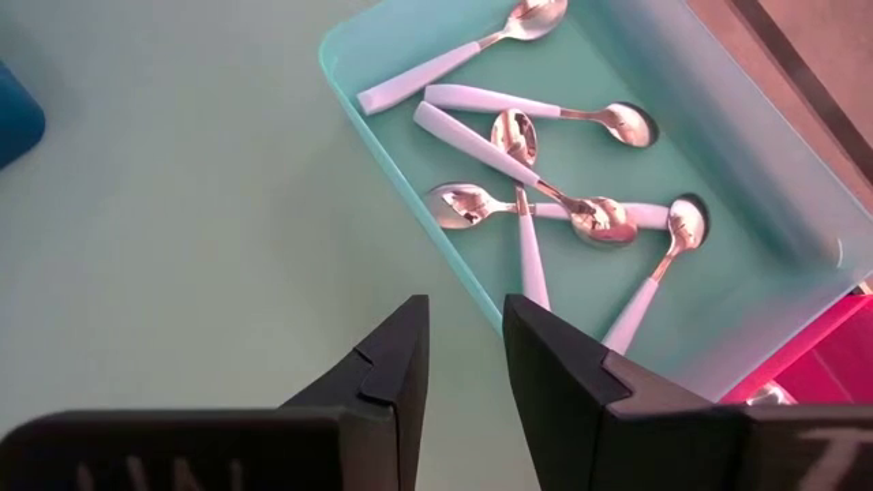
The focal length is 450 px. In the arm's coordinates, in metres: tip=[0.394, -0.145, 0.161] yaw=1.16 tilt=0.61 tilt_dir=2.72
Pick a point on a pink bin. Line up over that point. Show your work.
Pink bin: pixel (825, 362)
Going straight down, the gripper lands at: (452, 346)
Offset right in the picture: about 0.214 m
Offset up in the picture: about -0.010 m
Picture right, in the arm's axes = (cos(yaw), sin(yaw)) = (cos(1.16), sin(1.16)) = (0.399, 0.917)
Picture up, in the arm's axes = (-sin(yaw), cos(yaw)) = (-0.917, 0.399)
Move = offset right * picture right + offset up * picture up = 0.214 * (0.399, 0.917) + (-0.010) * (-0.917, 0.399) = (0.095, 0.192) m
New position = tip + move = (0.394, -0.145) + (0.095, 0.192) = (0.489, 0.047) m
Length of the move = sqrt(0.095^2 + 0.192^2) = 0.214 m
Already lined up (within 0.02 m)? 0.214 >= 0.02, so no
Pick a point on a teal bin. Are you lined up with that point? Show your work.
Teal bin: pixel (722, 130)
Going straight down, the gripper lands at: (452, 346)
Offset right in the picture: about 0.163 m
Offset up in the picture: about 0.127 m
Picture right, in the arm's axes = (cos(yaw), sin(yaw)) = (cos(1.16), sin(1.16)) = (0.399, 0.917)
Picture up, in the arm's axes = (-sin(yaw), cos(yaw)) = (-0.917, 0.399)
Move = offset right * picture right + offset up * picture up = 0.163 * (0.399, 0.917) + 0.127 * (-0.917, 0.399) = (-0.051, 0.200) m
New position = tip + move = (0.394, -0.145) + (-0.051, 0.200) = (0.343, 0.055) m
Length of the move = sqrt((-0.051)^2 + 0.200^2) = 0.206 m
Lined up (within 0.02 m)? 0.206 >= 0.02, so no
